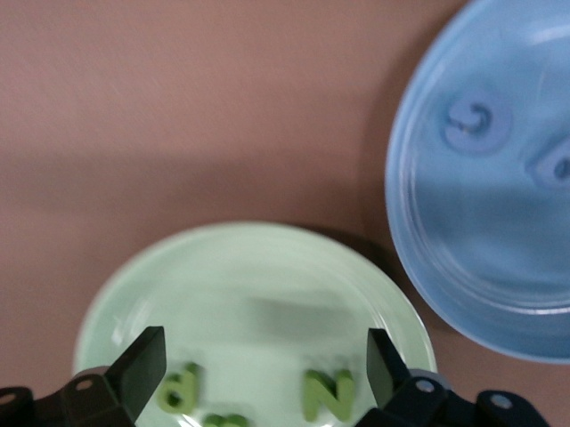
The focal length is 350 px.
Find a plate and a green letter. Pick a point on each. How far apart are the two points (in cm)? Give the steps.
Plate: pixel (260, 304), depth ~ 20.1 cm
Green letter: pixel (319, 390), depth ~ 20.5 cm
Offset across the image ~ 6.3 cm
Depth offset = 20.5 - 20.1 = 0.4 cm
Straight-line distance = sqrt(offset across the image**2 + depth offset**2) = sqrt(6.3**2 + 0.4**2) = 6.3 cm
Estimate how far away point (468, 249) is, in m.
0.187
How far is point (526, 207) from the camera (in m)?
0.186
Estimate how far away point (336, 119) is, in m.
0.184
